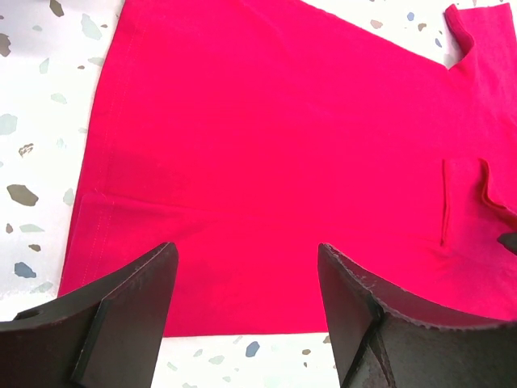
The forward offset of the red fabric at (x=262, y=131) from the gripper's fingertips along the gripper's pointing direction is 17.7 centimeters.
